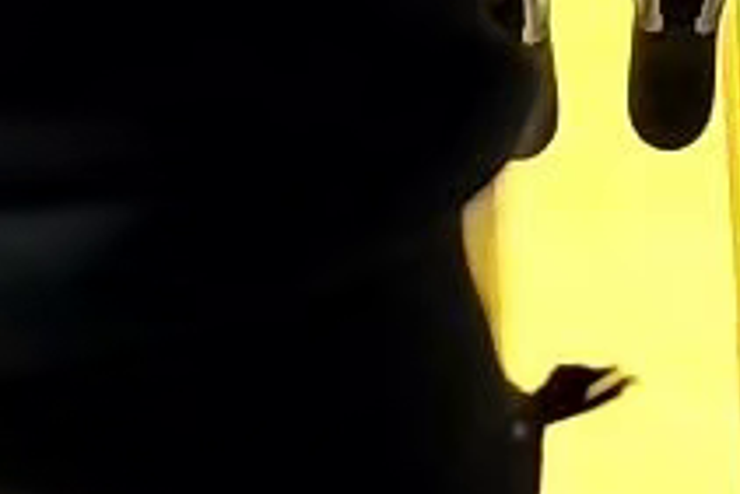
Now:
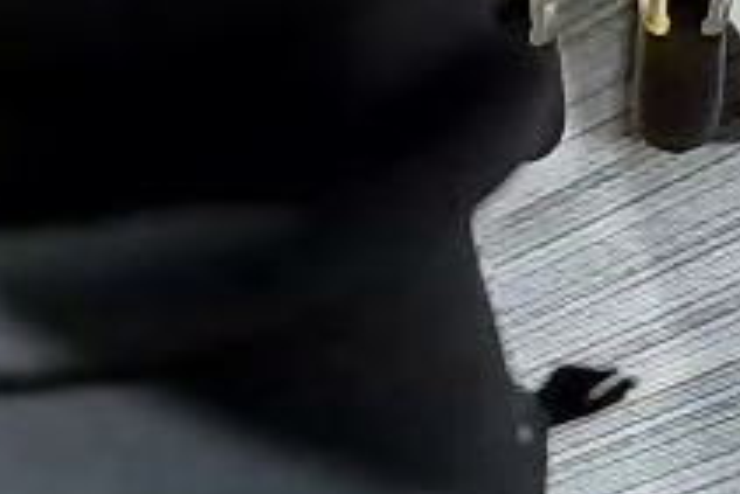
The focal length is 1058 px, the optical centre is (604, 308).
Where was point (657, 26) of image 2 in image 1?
on the gripper
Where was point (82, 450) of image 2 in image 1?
on the gripper
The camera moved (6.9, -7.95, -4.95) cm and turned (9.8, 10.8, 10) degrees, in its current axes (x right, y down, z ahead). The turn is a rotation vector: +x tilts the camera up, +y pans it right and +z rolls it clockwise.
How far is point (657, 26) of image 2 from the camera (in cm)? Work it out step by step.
Match in image 1: it moves with the camera, so can't triangulate
Depth by eye: about 17.8 cm
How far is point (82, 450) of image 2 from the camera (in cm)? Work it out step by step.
Match in image 1: it moves with the camera, so can't triangulate
Depth by eye: about 5.7 cm
